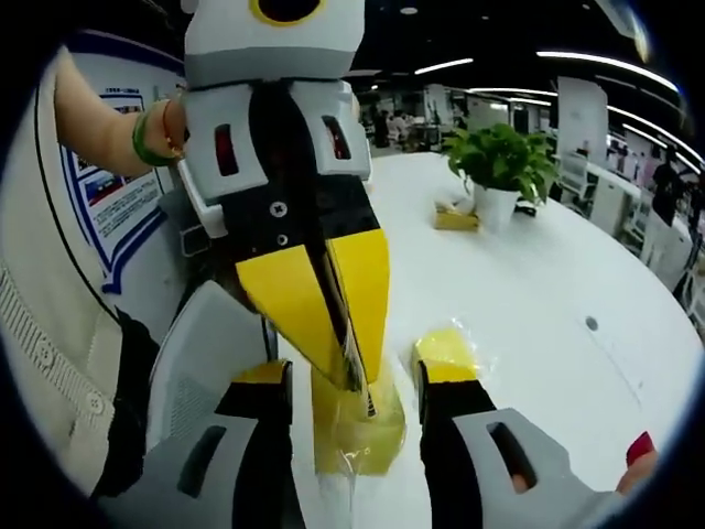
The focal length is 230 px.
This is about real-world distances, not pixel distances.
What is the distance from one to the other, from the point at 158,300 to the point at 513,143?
2179mm

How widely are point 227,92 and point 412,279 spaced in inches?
18.44

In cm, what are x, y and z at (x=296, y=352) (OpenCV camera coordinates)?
(-9.9, 15.7, 37.0)

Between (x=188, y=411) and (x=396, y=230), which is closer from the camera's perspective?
(x=188, y=411)

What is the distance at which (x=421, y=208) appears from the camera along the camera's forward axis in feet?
2.54

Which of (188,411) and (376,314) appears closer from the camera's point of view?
(376,314)

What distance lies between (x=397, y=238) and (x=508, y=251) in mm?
311

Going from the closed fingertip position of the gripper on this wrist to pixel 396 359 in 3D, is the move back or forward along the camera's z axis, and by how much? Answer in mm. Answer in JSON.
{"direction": "forward", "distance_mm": 209}

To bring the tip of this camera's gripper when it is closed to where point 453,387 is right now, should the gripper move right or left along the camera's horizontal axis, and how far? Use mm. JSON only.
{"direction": "right", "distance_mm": 29}

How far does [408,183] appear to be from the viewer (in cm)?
102.9

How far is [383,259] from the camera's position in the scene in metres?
0.07

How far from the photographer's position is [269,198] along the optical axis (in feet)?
0.22

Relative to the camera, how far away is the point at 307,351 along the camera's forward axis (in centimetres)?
6.1

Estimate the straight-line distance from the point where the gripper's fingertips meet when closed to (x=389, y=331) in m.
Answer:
0.27

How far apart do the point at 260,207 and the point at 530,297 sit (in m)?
0.52

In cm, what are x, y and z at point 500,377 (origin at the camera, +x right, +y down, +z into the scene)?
(22.2, 17.8, 27.0)

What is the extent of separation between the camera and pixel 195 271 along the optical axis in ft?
6.13

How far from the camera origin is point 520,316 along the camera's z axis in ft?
1.15

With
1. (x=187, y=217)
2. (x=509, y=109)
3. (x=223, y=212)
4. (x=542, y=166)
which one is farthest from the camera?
(x=509, y=109)

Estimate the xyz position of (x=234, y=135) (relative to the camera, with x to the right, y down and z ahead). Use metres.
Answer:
(-0.043, -0.044, 0.066)

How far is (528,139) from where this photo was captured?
1.439ft

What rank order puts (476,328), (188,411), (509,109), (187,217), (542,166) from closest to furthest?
(188,411) < (476,328) < (542,166) < (187,217) < (509,109)

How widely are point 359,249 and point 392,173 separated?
1.25 m

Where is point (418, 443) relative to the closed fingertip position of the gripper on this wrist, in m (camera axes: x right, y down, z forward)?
(0.070, 0.178, 0.093)

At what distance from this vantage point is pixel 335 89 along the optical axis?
8.7 centimetres

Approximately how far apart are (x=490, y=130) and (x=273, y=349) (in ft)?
2.35

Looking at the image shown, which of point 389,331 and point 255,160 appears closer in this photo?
point 255,160
